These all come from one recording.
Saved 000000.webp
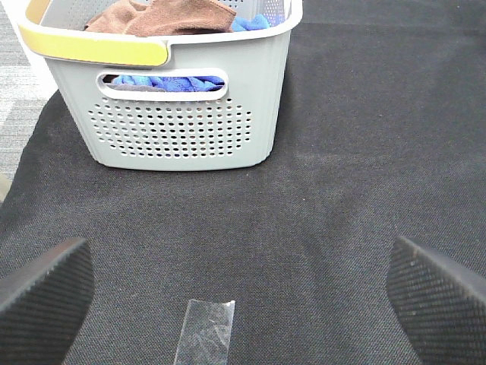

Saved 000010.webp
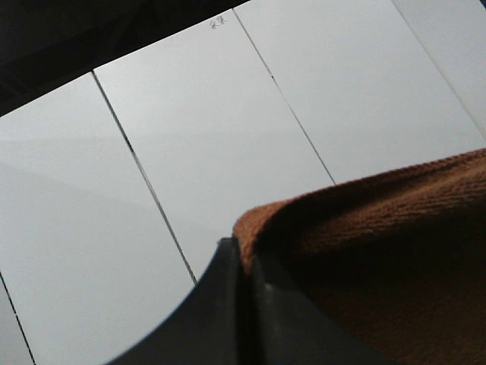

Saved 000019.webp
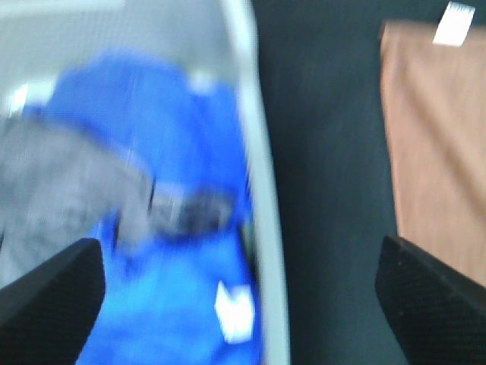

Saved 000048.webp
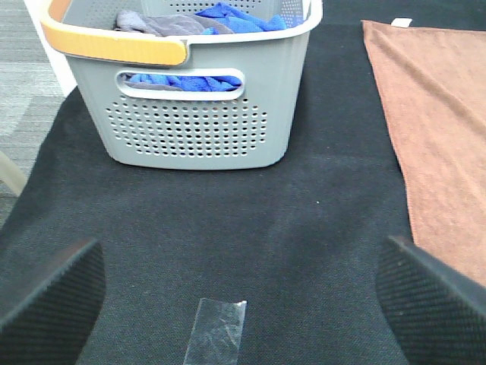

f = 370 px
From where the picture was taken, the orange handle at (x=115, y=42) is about 33.4 cm away.
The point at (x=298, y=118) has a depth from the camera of 54.0 cm.
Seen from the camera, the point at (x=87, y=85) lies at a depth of 38.1 cm.
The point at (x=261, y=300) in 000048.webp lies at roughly 36.9 cm from the camera.
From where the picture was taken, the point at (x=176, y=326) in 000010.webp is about 7.2 cm away.
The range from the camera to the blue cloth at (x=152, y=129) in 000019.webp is 29.7 cm.
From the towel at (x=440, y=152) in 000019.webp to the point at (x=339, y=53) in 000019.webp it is 13.8 cm.
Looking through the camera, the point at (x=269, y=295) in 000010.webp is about 8.3 cm away.
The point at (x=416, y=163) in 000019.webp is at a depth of 36.8 cm.
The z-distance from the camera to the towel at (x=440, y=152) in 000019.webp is 36.8 cm.
